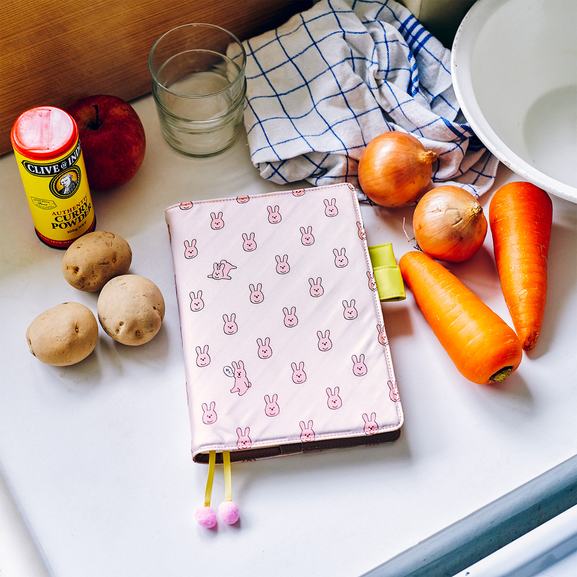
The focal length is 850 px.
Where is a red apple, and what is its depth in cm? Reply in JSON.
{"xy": [108, 140], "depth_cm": 74.2}
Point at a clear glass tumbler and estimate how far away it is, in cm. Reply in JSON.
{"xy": [199, 88], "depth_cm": 83.5}
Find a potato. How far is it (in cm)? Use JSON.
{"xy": [63, 334], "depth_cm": 67.6}
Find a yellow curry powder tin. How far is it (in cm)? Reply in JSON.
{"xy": [53, 175], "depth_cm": 67.4}
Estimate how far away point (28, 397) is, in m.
0.695
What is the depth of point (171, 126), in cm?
79.4
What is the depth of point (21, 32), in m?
0.730
